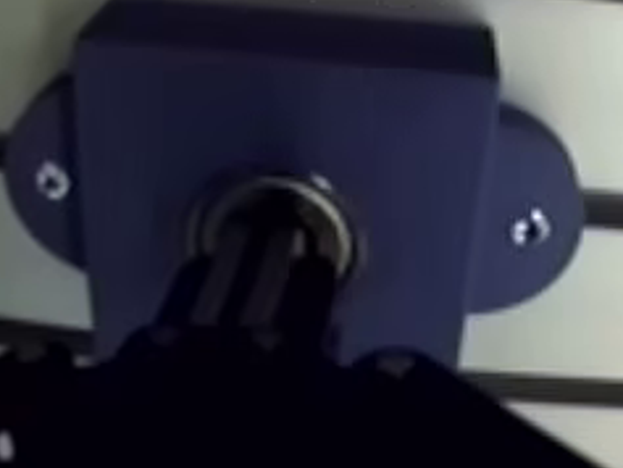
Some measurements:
| farther of the surface at (x=17, y=53) and the surface at (x=576, y=400) | the surface at (x=576, y=400) |
| closest to lens, the surface at (x=416, y=174) or the surface at (x=80, y=327) | the surface at (x=416, y=174) |
| the surface at (x=616, y=38) camera depth | 7.3 inches |
| estimated depth of the surface at (x=90, y=82) | 6.8 inches |
| the surface at (x=358, y=219) depth value | 7.2 inches |
